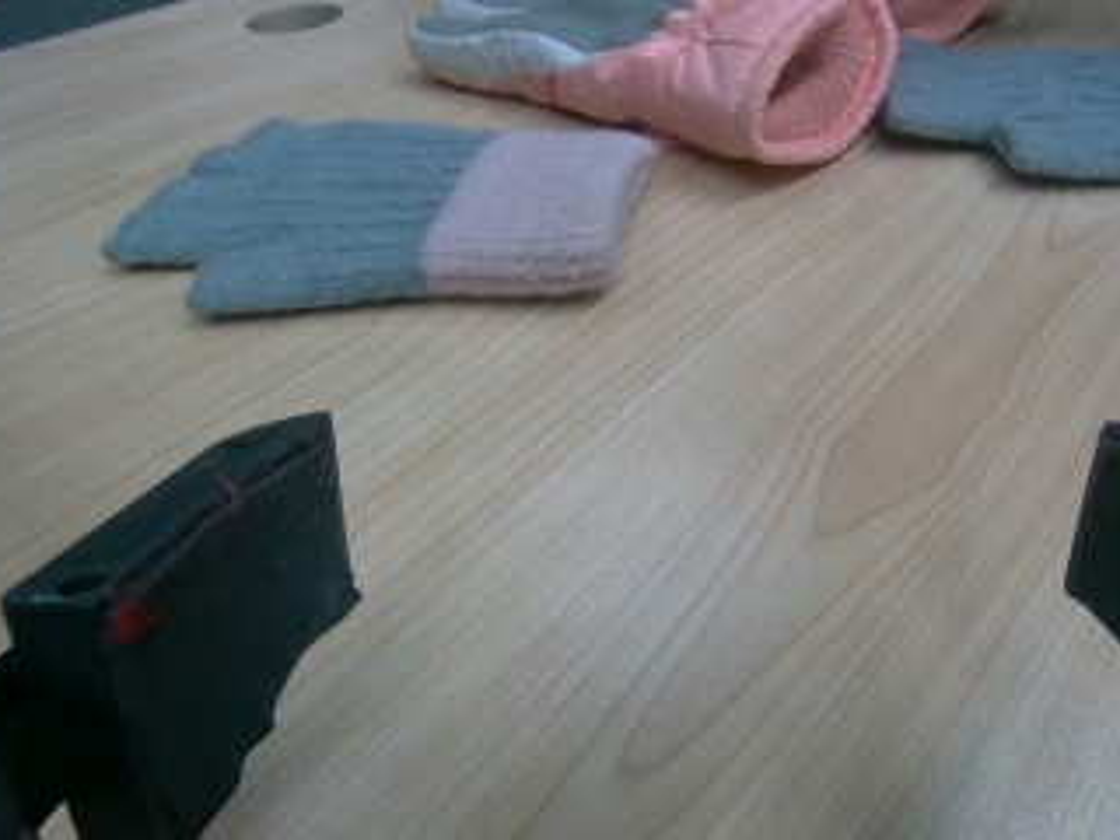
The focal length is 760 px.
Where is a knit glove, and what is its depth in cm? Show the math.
Pixel: (341, 215)
Edge pixels: (119, 225), (636, 193)
Apparent size = sqrt((636 - 119)^2 + (225 - 193)^2) = 518 px
Physical size ≈ 15.9 cm
Depth = focal length * physical size / apparent size = 760 * 15.9 / 518 = 23.3 cm
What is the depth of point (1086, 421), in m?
0.169
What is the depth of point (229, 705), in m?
0.069
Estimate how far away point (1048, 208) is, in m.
0.234
